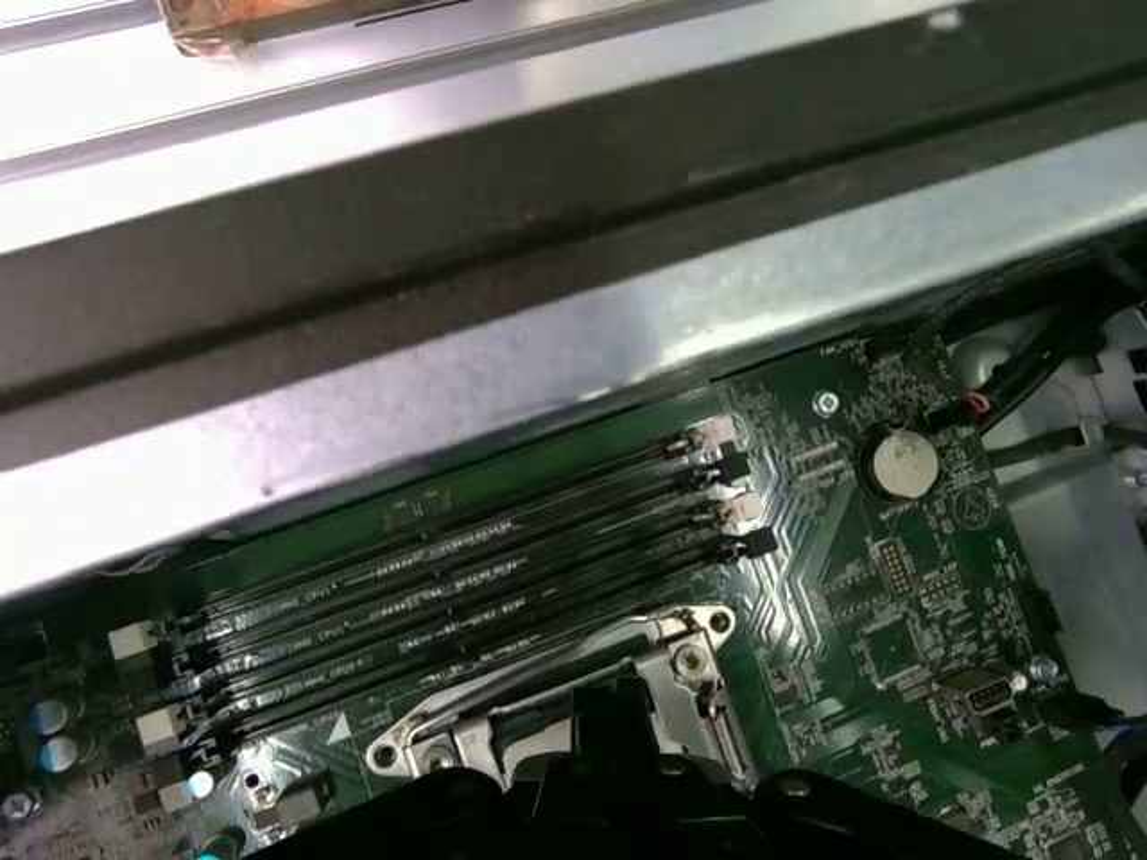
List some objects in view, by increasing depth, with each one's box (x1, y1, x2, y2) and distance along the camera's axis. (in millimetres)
1. black memory slot: [208, 471, 692, 640]; 180 mm
2. black memory slot: [215, 505, 694, 677]; 181 mm
3. black memory slot: [211, 539, 720, 742]; 184 mm
4. black memory slot: [220, 511, 692, 701]; 192 mm
5. black memory slot: [203, 435, 688, 620]; 194 mm
6. green circuit board: [0, 340, 1129, 860]; 201 mm
7. black cable: [979, 290, 1133, 434]; 224 mm

